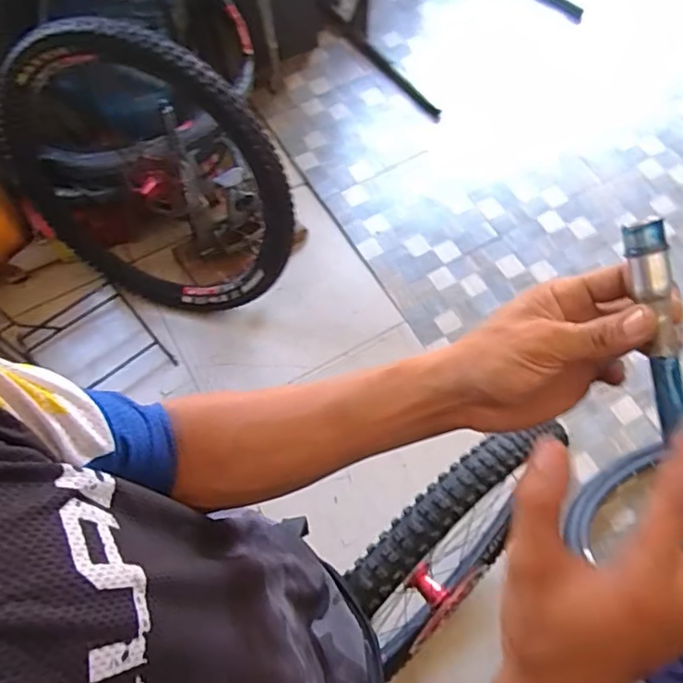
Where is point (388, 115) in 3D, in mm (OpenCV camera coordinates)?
(165, -765, 2055)

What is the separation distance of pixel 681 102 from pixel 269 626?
2.197m

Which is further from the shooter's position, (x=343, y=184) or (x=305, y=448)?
(x=343, y=184)

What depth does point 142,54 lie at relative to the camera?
3.977 ft

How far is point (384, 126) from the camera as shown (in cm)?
203.6

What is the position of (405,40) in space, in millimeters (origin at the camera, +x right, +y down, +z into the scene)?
(241, -1096, 2218)

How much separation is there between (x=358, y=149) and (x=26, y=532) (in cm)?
188.8

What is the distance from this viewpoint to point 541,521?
0.280 m

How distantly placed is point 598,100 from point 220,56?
1276 mm

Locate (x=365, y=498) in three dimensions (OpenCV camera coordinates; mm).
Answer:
(65, 403, 1459)

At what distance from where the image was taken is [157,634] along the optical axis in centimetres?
27.5

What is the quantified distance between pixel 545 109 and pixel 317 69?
2.650ft

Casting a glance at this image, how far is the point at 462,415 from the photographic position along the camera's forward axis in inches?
14.31

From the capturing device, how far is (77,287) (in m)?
1.741

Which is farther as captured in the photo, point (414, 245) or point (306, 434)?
point (414, 245)

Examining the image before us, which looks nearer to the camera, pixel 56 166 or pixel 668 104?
pixel 56 166

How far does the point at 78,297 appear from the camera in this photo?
5.681 feet

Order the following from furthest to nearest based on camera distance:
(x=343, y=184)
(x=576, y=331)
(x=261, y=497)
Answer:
(x=343, y=184)
(x=261, y=497)
(x=576, y=331)

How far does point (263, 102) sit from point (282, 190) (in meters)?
0.886

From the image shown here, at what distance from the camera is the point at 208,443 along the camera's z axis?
404 mm

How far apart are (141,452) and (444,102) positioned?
2.005 m

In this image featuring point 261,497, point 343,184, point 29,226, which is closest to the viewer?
point 261,497

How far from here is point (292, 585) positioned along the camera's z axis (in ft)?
1.643
